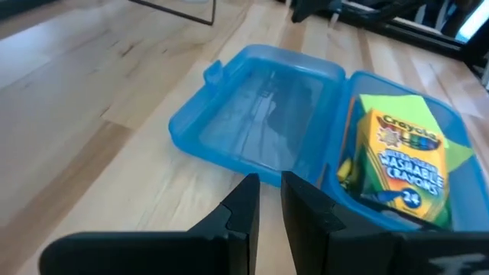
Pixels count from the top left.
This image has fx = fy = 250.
The gripper's remaining advance to be level with the yellow-green crayon box at 401,156 is 9.3 cm.
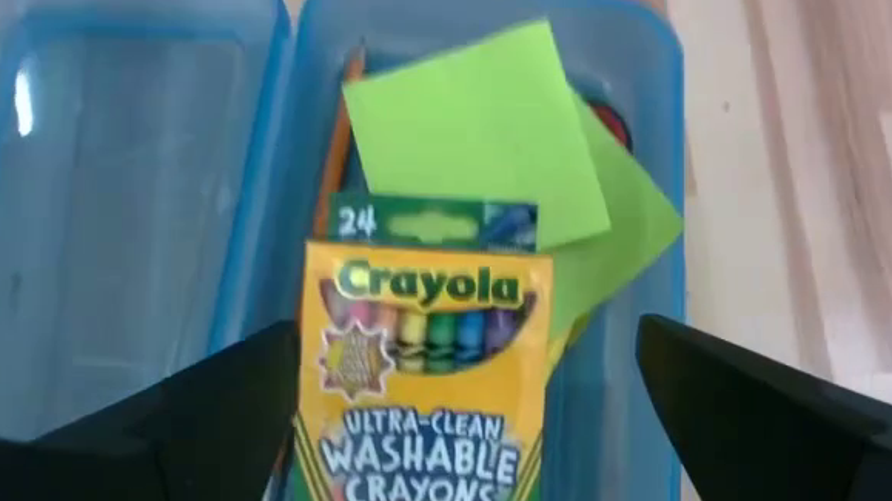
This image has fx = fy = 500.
The gripper's remaining advance to be level with the blue case at 653,63 is 9.4 cm.
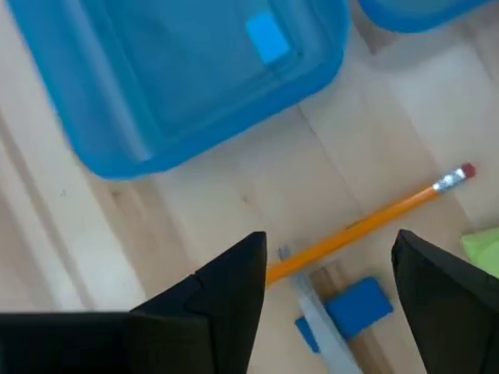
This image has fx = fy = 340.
The gripper's remaining advance to be level with the orange pencil at 367,225 is 4.9 cm.
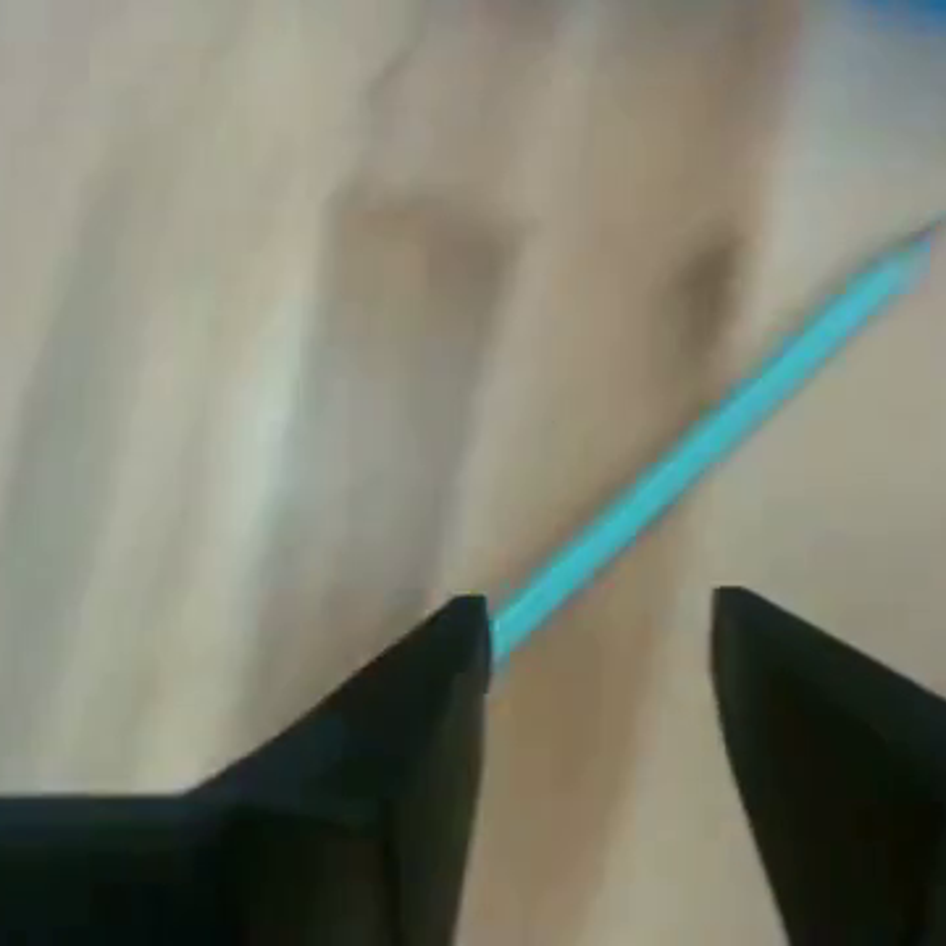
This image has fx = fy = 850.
The gripper's remaining advance to be level with the teal pencil at 705,432 is 5.7 cm.
